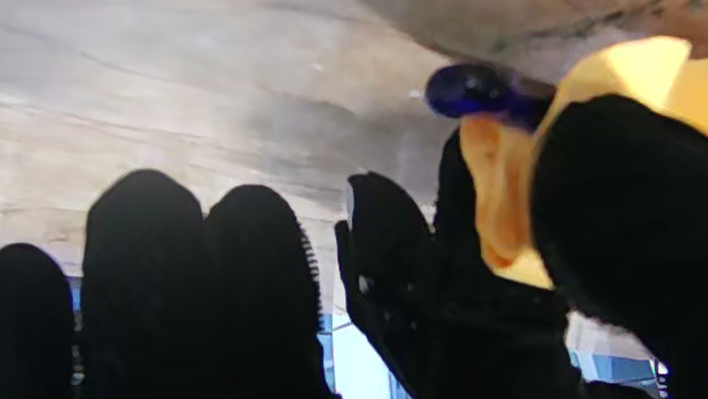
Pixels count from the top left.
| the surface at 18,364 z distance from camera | 4 in |
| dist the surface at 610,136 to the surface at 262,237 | 2 in |
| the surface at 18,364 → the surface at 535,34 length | 4 in |
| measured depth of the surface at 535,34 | 6 in |
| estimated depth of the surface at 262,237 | 4 in |
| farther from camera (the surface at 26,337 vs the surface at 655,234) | The surface at 26,337 |
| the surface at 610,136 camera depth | 3 in |
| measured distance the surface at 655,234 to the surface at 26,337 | 3 in |
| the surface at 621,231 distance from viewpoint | 3 in |
